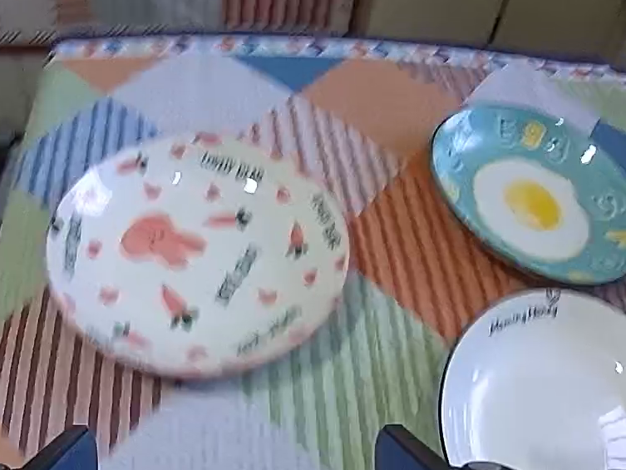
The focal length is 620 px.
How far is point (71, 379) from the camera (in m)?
0.37
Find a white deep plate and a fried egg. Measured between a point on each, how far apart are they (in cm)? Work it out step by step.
White deep plate: pixel (196, 256), depth ≈ 42.1 cm
Fried egg: pixel (529, 207), depth ≈ 46.3 cm
Gap across the image ≈ 27.0 cm
Depth gap = 46.3 - 42.1 = 4.2 cm
Total distance = √(gap across the image² + depth gap²) = √(27.0² + 4.2²) = 27.3 cm
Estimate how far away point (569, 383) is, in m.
0.36
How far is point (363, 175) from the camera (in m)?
0.48
